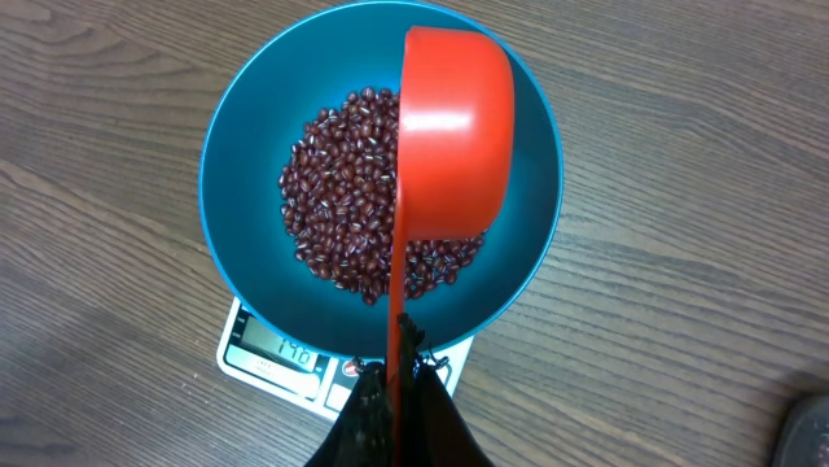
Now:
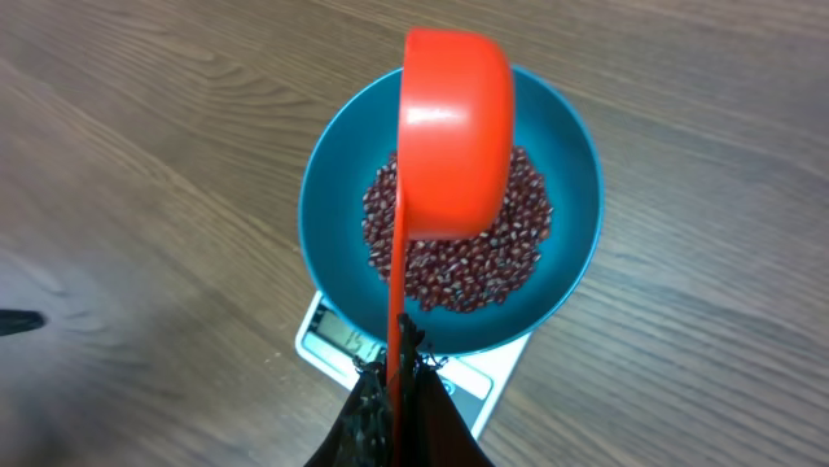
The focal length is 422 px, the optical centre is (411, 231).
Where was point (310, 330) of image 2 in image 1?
[232, 341]
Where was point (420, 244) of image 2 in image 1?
[356, 227]
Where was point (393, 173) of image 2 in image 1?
[311, 149]
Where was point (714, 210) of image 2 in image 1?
[645, 160]
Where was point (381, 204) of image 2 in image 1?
[302, 186]
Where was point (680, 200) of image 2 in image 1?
[614, 152]
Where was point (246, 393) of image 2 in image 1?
[162, 427]
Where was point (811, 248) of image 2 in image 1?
[730, 189]
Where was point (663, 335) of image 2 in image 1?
[610, 290]
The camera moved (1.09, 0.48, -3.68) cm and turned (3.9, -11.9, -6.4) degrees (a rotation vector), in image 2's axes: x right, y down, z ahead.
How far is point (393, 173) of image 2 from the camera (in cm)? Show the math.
Same point in image 1: (311, 149)
Lens distortion: small
Without the rotation = (311, 149) rotated by (-3.9, 11.9, 6.4) degrees = (409, 175)
Disparity in x = 409 - 393 = 16 px
Pixels from centre = 409 - 411 = -2 px
Depth = (focal length · move right - pixels from centre · move ahead) / disparity = (422 · 1.09 - (-2) · (-3.68)) / 16 = (459.98 - 7.36) / 16 = 452.62 / 16 = 28.3 cm
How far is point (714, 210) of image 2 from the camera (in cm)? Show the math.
Same point in image 1: (645, 160)
Lens distortion: small
Without the rotation = (645, 160) rotated by (-3.9, 11.9, 6.4) degrees = (780, 216)
Disparity in x = 780 - 714 = 66 px
Pixels from centre = 780 - 411 = 369 px
Depth = (focal length · move right - pixels from centre · move ahead) / disparity = (422 · 1.09 - 369 · (-3.68)) / 66 = (459.98 - (-1357.92)) / 66 = 1817.9 / 66 = 27.5 cm
